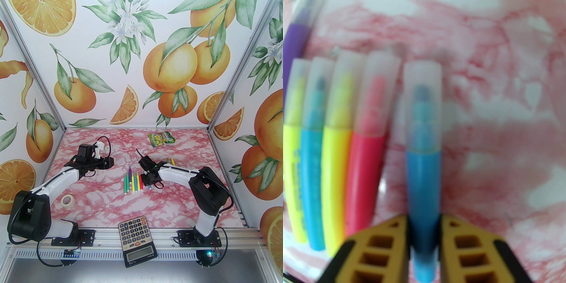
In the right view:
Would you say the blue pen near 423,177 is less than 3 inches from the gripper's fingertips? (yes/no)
yes
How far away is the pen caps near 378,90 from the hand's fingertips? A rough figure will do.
3 inches
